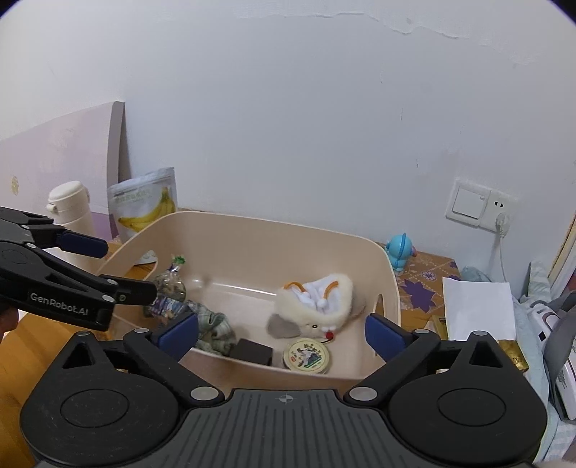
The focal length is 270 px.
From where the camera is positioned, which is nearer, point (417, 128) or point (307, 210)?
point (417, 128)

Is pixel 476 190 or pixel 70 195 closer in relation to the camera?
pixel 70 195

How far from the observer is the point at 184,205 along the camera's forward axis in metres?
0.65

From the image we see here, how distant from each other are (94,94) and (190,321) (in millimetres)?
808

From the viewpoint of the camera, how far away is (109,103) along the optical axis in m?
0.49

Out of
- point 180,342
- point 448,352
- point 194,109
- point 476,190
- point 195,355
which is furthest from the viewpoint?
point 194,109

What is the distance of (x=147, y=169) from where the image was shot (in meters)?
0.61

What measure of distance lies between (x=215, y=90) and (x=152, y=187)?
25.1 centimetres

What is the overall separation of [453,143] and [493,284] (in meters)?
0.29

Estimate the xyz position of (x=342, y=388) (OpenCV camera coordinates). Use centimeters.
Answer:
(3.9, 9.4, 16.7)

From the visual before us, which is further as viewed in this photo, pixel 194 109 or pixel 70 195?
pixel 194 109

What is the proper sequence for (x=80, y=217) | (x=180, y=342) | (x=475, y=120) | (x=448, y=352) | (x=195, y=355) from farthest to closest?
(x=475, y=120) > (x=80, y=217) > (x=195, y=355) > (x=180, y=342) > (x=448, y=352)

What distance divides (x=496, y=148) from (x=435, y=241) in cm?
25.3

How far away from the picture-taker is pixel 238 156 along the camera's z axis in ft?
1.78

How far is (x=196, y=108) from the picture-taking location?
0.50 metres

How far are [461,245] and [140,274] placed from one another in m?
0.66

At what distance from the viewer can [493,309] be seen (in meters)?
0.27

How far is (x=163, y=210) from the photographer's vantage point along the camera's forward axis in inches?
17.10

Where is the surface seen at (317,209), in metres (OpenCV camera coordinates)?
(0.065, -0.093, 0.563)

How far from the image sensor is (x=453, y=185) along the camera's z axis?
45.7cm

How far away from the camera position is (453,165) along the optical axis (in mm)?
437

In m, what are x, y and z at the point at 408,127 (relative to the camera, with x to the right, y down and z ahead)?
(0.229, -0.236, 0.428)

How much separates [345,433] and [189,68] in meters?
0.64
